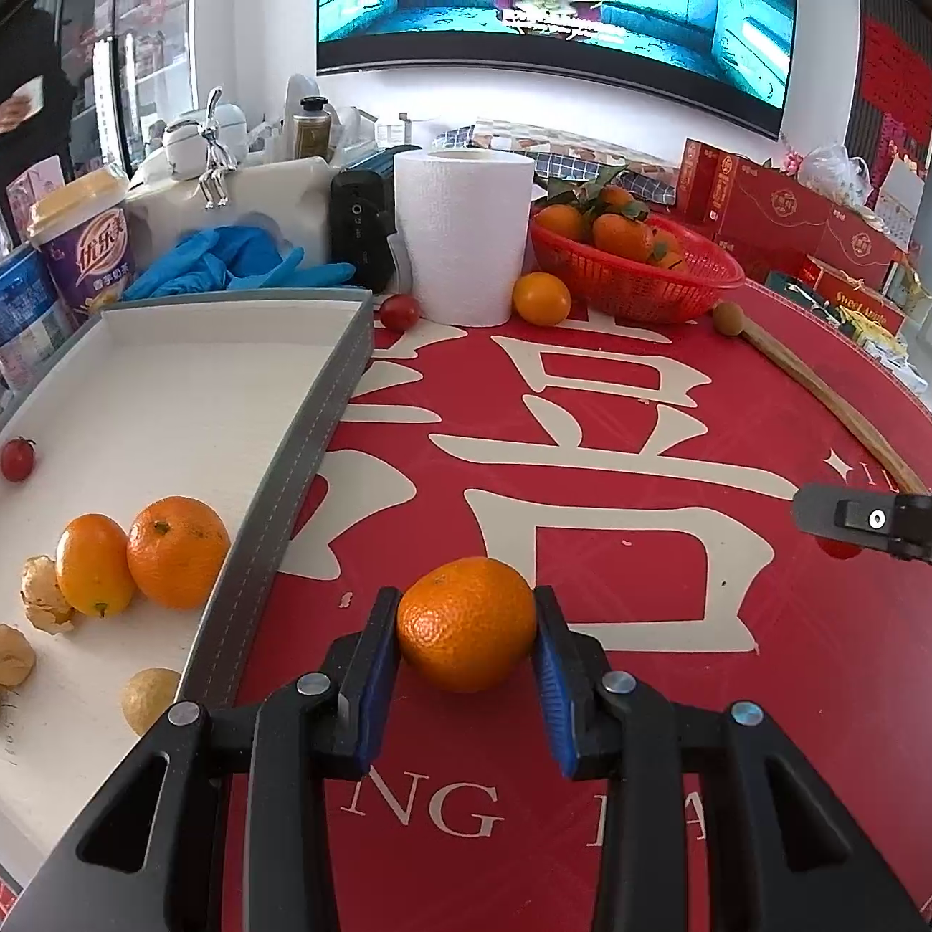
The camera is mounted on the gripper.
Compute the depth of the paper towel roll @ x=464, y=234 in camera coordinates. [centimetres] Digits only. 20
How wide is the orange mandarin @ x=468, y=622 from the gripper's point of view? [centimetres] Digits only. 3
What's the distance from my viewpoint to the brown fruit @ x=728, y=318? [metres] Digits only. 0.26
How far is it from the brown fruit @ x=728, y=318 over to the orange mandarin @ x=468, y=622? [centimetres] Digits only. 29
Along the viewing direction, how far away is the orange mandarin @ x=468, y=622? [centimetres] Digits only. 9
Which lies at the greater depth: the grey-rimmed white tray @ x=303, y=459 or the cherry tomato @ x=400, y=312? cherry tomato
